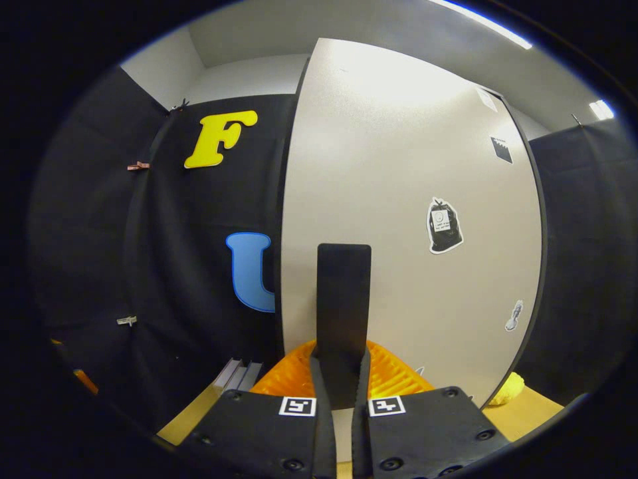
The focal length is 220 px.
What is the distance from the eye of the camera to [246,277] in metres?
0.660

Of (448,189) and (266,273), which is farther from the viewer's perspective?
(266,273)

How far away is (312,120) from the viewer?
18.4 cm

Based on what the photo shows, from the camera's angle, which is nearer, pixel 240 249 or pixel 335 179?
pixel 335 179

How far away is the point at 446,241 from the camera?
0.566 ft

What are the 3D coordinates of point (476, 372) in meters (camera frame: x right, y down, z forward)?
(0.189, 0.187, 0.157)

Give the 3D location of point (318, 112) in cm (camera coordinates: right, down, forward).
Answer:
(-0.4, -15.0, 18.5)

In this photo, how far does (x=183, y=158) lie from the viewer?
0.654 m

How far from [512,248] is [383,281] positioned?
0.173m

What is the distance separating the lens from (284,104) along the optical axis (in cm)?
70.5

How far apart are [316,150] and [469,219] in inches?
6.64

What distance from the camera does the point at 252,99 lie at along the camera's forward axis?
27.37 inches

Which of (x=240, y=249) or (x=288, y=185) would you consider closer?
(x=288, y=185)

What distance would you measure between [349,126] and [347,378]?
0.243m

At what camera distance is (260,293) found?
0.676m

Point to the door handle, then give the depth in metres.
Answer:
(343, 299), 0.122 metres

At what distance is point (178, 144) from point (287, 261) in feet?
2.917

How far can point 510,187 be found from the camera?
176 mm
